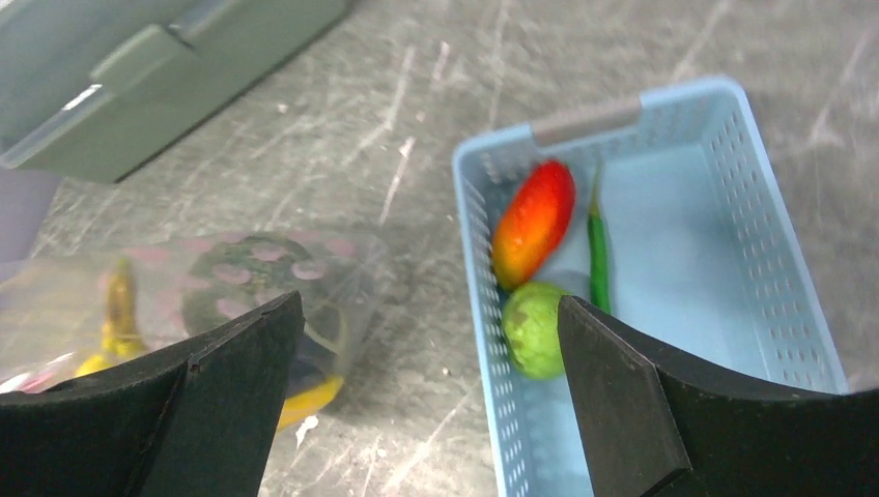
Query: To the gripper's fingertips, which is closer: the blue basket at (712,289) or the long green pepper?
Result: the long green pepper
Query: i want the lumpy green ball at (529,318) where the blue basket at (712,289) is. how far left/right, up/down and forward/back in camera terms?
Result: right: 152 millimetres, up: 17 millimetres, forward: 32 millimetres
